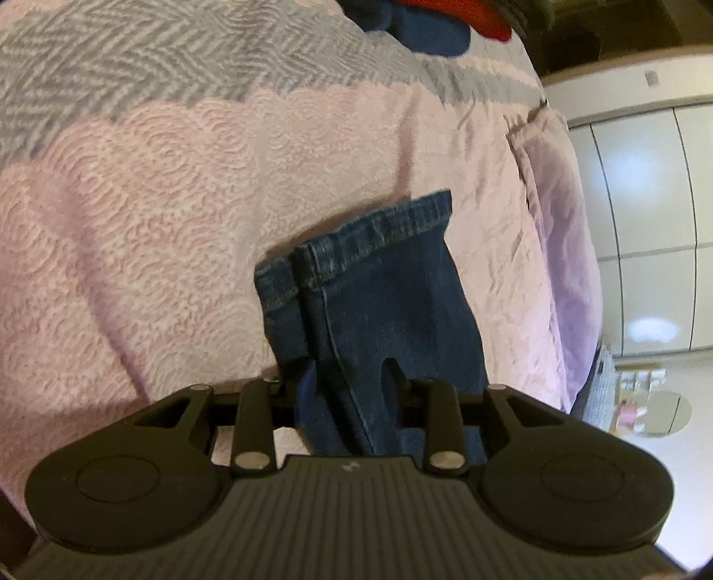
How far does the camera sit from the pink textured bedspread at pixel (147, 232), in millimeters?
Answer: 85 millimeters from the camera.
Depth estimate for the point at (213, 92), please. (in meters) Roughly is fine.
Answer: Roughly 0.10 meters from the viewpoint.
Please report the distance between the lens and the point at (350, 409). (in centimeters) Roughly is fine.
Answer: The point at (350, 409) sits about 16 centimeters away.
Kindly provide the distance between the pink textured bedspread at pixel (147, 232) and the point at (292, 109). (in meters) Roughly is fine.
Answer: That's roughly 0.09 meters.
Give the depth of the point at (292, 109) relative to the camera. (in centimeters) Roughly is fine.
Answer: 14 centimeters or so.
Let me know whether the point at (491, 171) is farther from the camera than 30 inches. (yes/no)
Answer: no
